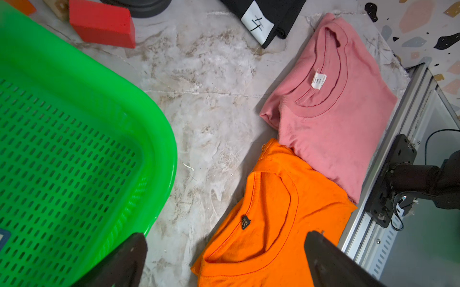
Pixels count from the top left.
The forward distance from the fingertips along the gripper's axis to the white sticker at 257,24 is 25 cm.
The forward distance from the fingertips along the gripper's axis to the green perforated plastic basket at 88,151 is 11 cm.
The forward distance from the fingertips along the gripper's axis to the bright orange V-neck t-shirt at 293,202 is 13 cm.
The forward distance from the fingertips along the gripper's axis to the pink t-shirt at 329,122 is 21 cm.
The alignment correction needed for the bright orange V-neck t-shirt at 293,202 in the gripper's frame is 11 cm right and 10 cm down.
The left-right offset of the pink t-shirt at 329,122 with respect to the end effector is 18 cm right.
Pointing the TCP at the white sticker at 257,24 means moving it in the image up.
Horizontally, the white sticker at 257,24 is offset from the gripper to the right.
